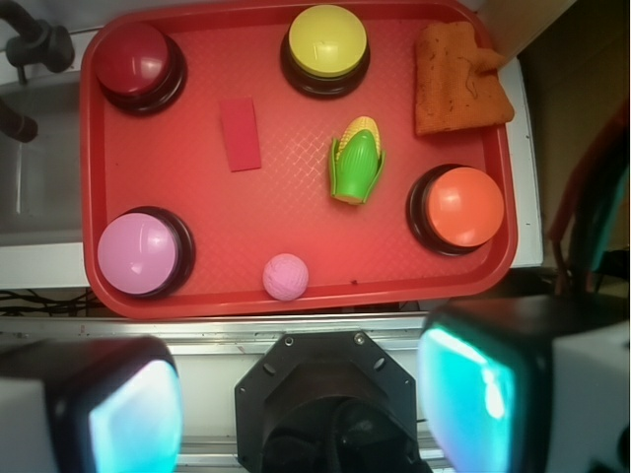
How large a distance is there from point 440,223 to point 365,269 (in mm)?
79

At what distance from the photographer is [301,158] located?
0.309 meters

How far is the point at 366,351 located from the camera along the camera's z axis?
0.884 feet

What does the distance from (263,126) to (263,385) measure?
233 millimetres

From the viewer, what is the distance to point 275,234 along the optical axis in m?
0.306

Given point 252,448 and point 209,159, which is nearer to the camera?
point 252,448

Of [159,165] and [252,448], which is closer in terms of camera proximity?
[252,448]

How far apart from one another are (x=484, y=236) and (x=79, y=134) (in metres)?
0.395

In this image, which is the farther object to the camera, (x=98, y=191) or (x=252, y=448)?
(x=98, y=191)

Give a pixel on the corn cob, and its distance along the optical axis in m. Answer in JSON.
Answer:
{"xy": [357, 163], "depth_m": 0.267}

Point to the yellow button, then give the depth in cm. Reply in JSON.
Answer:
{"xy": [327, 38], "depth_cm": 28.0}

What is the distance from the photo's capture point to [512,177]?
30.3 centimetres

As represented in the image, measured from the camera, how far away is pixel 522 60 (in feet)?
1.095

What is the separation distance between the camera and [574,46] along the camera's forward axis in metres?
0.266

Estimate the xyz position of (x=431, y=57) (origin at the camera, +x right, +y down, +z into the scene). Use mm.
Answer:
(123, -171, 292)

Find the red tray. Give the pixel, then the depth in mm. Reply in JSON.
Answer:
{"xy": [295, 302], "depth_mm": 290}

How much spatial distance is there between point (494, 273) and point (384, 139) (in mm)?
165

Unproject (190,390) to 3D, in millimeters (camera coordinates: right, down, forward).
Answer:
(-98, 134, 285)

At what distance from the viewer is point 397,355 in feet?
0.929

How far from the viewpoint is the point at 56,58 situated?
298mm
